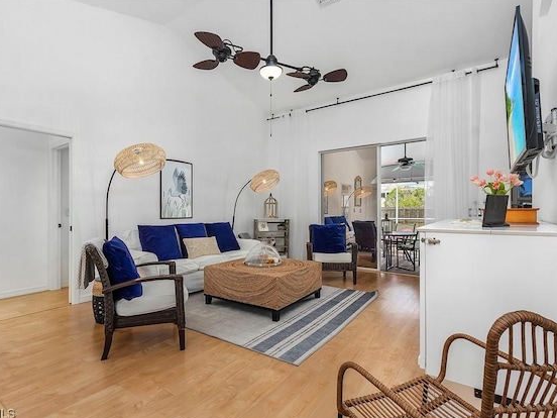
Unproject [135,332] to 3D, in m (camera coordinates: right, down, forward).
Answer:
(-1.33, 1.14, 2.82)

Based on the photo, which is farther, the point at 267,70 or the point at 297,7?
the point at 297,7

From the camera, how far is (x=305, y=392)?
191 cm

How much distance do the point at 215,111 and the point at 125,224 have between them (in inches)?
103

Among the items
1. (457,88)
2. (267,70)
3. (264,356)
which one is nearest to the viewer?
(264,356)

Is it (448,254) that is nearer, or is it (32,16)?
(448,254)

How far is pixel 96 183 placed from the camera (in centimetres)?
391

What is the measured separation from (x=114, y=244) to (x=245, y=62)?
2313 mm

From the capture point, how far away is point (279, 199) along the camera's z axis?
6572mm

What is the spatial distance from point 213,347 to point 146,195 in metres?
2.82

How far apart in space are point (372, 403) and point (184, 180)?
14.4 ft

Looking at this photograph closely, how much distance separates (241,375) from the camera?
2.09 metres

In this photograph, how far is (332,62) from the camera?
4.88 meters

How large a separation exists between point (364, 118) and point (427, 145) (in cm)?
124

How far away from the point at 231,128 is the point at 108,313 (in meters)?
4.37

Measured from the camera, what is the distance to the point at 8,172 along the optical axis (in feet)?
13.1

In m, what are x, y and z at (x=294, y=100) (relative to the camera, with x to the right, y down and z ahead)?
(0.30, -2.13, 6.11)

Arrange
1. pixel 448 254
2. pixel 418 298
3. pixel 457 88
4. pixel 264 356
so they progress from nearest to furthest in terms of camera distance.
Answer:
pixel 448 254 < pixel 264 356 < pixel 418 298 < pixel 457 88

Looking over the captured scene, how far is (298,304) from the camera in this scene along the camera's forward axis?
3.58 meters

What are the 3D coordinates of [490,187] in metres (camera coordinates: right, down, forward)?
(1.30, -0.13, 1.95)

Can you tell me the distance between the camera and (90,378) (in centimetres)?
202

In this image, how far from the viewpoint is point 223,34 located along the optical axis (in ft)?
15.3

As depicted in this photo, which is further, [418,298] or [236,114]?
[236,114]
